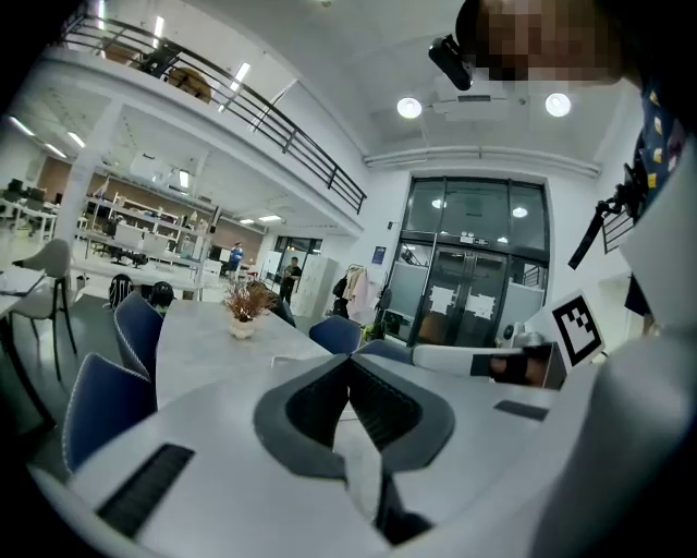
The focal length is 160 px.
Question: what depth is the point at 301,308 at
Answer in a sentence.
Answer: The image puts the point at 301,308 at a depth of 15 feet.

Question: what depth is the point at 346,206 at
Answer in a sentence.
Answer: The image puts the point at 346,206 at a depth of 13 feet.

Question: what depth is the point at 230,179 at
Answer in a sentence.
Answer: The image puts the point at 230,179 at a depth of 9 feet.

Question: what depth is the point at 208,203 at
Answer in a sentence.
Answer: The image puts the point at 208,203 at a depth of 6 feet.

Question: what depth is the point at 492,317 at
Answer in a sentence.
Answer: The image puts the point at 492,317 at a depth of 9 feet.

